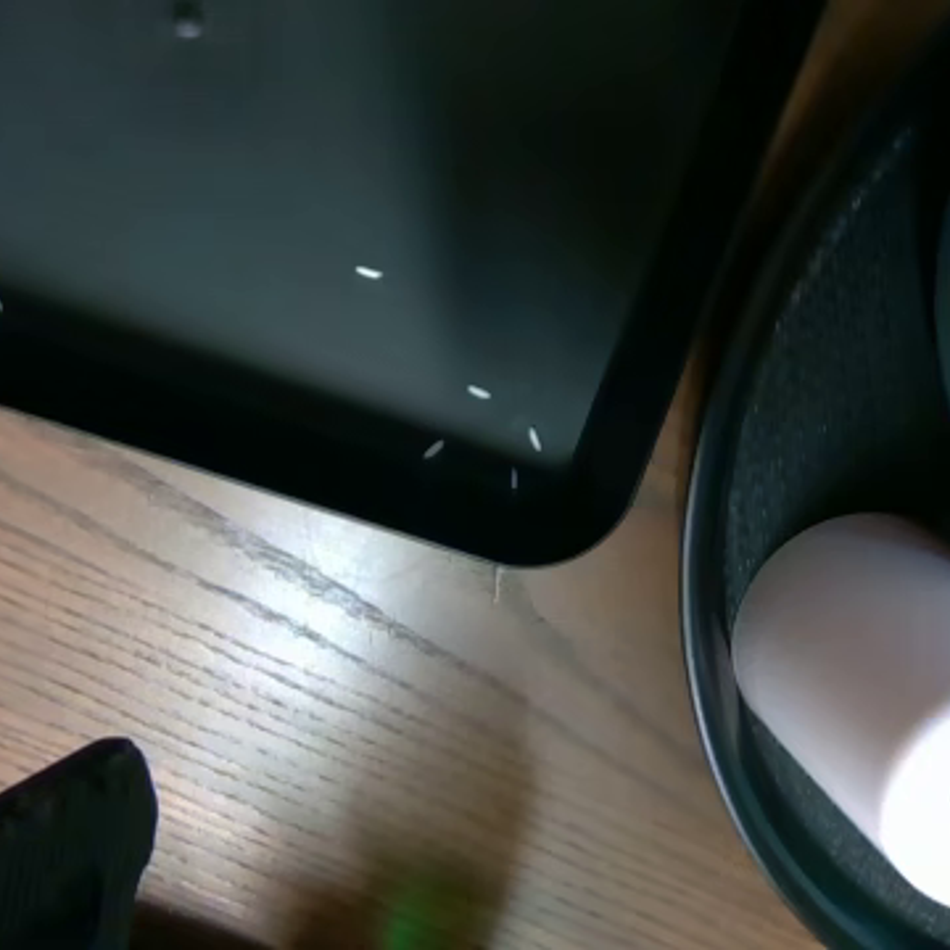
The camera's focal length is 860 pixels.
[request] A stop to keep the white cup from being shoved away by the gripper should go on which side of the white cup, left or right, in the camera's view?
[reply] right
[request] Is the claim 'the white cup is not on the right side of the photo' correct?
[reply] no
